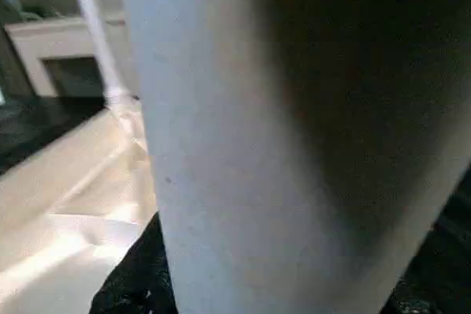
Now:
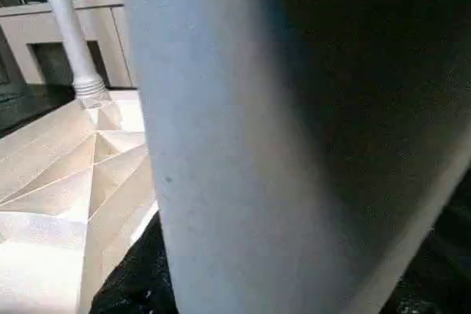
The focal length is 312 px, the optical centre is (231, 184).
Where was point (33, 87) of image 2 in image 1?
[49, 99]
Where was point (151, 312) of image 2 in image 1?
on the gripper
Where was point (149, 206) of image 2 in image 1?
hidden
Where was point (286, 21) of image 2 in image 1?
on the gripper
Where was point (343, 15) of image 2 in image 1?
on the gripper
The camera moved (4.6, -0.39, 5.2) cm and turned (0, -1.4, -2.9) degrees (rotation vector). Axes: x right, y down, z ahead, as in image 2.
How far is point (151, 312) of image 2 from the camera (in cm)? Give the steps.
Same point in image 1: it moves with the camera, so can't triangulate
Depth ≈ 7.0 cm
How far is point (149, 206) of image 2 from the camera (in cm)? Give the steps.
Same point in image 1: hidden, so can't triangulate
Depth ≈ 29.4 cm
